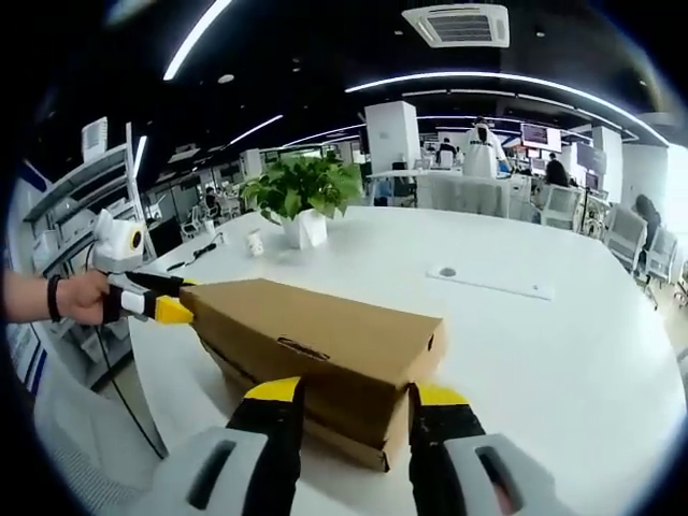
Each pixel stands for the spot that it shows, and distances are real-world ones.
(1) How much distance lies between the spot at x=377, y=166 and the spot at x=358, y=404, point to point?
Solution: 5.77 m
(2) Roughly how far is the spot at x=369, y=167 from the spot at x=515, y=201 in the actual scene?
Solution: 4.04 m
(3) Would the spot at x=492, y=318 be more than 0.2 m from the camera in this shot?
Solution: Yes
